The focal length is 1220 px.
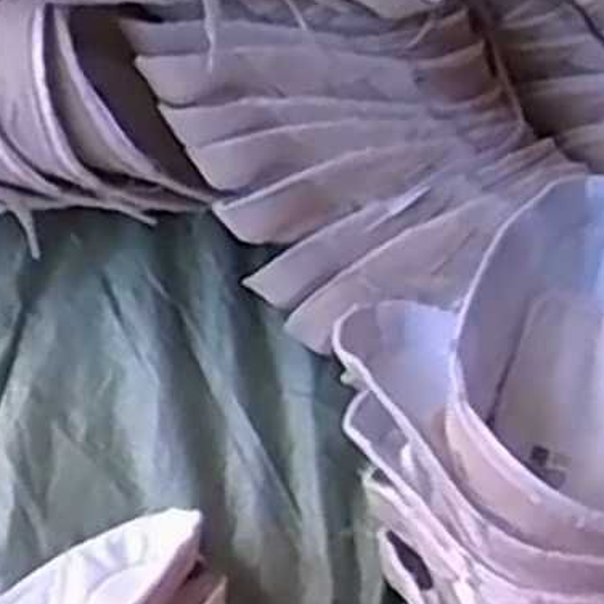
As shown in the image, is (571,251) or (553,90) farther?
(553,90)

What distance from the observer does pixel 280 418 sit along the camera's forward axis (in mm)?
828

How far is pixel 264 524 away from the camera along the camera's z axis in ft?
2.60

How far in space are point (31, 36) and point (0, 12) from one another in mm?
26

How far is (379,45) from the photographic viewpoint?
747 millimetres

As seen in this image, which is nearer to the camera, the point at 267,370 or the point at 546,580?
the point at 546,580

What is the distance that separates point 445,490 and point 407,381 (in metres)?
0.10

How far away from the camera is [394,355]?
74.5 centimetres

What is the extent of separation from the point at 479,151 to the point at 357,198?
0.09 metres

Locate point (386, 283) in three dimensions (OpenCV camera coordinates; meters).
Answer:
(0.055, -0.012, 0.795)

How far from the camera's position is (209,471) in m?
0.80

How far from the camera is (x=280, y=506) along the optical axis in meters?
0.80

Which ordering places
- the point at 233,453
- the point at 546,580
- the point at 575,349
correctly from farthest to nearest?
the point at 233,453 > the point at 575,349 > the point at 546,580

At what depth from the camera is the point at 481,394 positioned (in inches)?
26.05

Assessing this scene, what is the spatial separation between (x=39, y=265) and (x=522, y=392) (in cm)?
35.2

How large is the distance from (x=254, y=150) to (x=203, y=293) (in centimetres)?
13.8

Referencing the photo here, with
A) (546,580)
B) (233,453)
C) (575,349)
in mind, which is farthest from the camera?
(233,453)

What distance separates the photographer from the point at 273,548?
0.78 m

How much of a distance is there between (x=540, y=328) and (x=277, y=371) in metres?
0.20

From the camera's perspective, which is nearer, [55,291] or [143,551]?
[143,551]

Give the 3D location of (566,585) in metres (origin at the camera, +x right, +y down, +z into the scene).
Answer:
(0.134, 0.142, 0.623)

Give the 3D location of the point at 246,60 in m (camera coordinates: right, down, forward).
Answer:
(-0.035, -0.151, 0.751)

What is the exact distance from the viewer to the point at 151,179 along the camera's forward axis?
0.80 m
